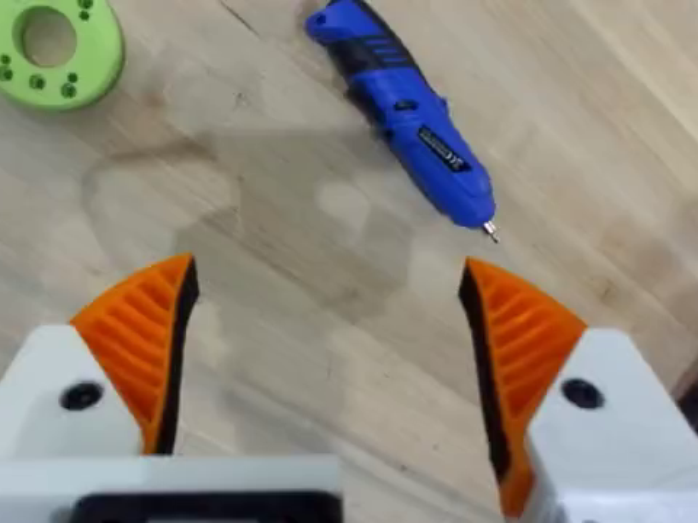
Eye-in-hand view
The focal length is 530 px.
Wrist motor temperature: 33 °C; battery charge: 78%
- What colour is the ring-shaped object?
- The ring-shaped object is light green.
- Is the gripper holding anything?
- No, the gripper isn't holding anything.
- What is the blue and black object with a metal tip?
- It is a screwdriver.
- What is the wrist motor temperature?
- The wrist motor temperature is 33 °C.
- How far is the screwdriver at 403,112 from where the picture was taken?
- 0.344 meters
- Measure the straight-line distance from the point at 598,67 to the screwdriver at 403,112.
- 0.206 meters
